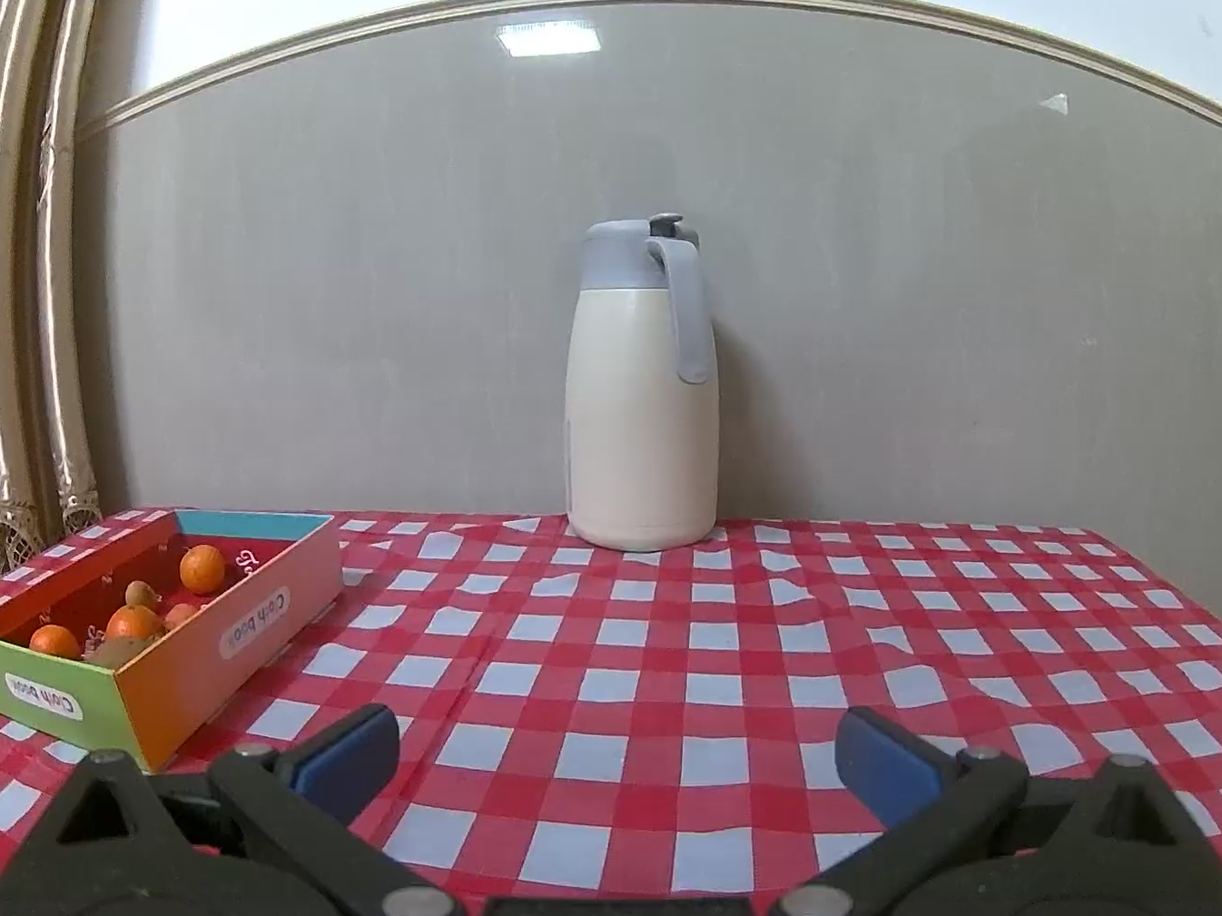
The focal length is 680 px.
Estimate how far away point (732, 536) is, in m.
0.575
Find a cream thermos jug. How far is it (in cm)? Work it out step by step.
Pixel: (644, 399)
Opposite edges: (641, 219), (641, 552)
Size in pixels = 552 - 219 = 333 px
Real size ≈ 25.9 cm
Distance = focal length × real size / size in pixels = 680 × 25.9 / 333 = 52.9 cm
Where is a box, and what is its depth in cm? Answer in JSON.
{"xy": [174, 663], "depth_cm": 28.0}
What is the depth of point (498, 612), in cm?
44.0
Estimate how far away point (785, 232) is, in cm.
56.7
